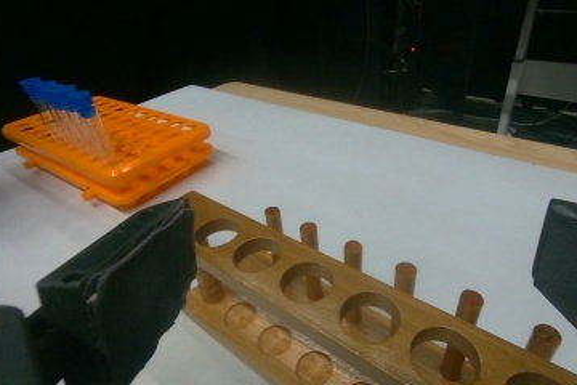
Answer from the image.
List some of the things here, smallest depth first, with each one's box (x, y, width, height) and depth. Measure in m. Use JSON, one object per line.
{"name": "blue-capped test tube", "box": [43, 83, 40, 65], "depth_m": 0.296}
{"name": "blue-capped test tube", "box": [75, 91, 39, 69], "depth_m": 0.298}
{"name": "blue-capped test tube", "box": [35, 80, 36, 61], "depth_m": 0.300}
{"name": "blue-capped test tube", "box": [19, 77, 42, 63], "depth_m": 0.312}
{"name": "orange plastic test tube rack", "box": [3, 96, 210, 113], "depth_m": 0.347}

